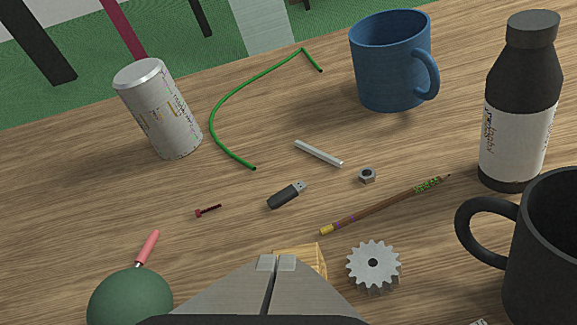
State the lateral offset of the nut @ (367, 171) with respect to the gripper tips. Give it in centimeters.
right 7.9 centimeters

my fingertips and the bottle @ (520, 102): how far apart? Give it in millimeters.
221 millimeters

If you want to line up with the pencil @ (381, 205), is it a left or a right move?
right

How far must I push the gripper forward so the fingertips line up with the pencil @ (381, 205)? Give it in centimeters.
19.5 centimeters

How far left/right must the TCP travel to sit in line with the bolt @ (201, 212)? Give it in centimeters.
left 9.9 centimeters

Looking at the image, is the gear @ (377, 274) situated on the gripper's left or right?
right

